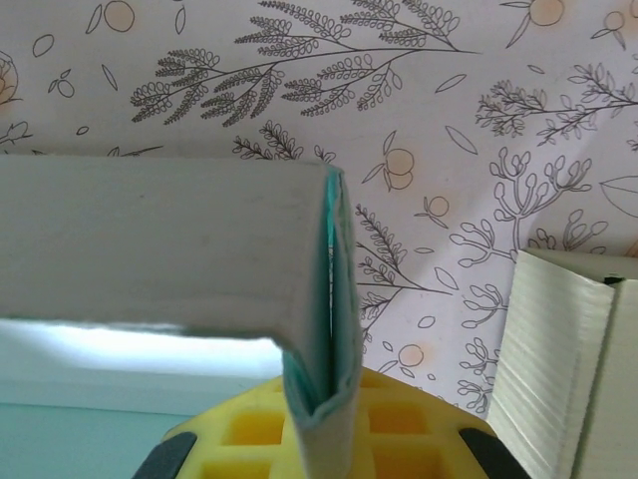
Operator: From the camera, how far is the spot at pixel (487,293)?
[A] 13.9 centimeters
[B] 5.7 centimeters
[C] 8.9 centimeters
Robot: [A]
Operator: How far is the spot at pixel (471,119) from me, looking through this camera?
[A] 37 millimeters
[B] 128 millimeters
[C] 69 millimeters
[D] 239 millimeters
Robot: [B]
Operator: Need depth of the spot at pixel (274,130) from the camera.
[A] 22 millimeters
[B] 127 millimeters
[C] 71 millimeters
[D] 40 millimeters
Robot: [B]
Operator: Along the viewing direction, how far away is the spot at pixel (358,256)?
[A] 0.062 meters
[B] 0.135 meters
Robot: [B]
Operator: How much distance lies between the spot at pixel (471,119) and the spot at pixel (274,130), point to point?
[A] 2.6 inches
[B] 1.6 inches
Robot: [A]
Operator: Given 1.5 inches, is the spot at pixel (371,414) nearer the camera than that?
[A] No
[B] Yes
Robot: [A]
